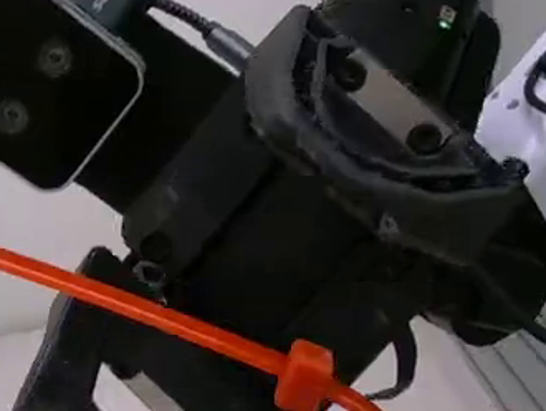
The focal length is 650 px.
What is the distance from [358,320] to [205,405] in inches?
1.64

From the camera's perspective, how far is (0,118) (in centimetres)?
16.3

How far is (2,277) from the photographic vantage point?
979 mm

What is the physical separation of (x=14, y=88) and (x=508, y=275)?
0.616 ft

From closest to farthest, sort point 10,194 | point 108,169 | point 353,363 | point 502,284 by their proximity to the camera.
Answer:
point 353,363
point 108,169
point 502,284
point 10,194

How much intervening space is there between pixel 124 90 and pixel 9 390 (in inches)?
31.50

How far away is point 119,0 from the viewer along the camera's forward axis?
0.542ft

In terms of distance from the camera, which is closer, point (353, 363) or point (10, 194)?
point (353, 363)

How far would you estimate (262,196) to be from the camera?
0.532ft

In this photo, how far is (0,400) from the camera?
2.727 feet

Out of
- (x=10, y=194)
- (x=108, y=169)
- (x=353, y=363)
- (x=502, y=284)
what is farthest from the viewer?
(x=10, y=194)

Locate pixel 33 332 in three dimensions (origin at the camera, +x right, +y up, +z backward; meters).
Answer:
(-0.372, -0.198, -1.002)

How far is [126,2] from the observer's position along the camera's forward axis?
16.6 centimetres

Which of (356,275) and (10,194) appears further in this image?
(10,194)

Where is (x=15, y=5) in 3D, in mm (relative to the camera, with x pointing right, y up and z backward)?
(-62, 48, -157)

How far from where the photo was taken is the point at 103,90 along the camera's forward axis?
0.544 feet

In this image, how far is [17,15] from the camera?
0.518 feet

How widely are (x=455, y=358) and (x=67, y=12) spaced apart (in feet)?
2.347

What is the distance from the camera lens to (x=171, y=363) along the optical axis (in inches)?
5.81

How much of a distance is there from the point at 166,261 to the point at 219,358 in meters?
0.030

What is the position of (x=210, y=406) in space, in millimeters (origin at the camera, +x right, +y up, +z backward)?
(-14, -46, -146)

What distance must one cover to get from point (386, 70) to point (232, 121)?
1.55 inches

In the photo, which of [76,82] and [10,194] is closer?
[76,82]
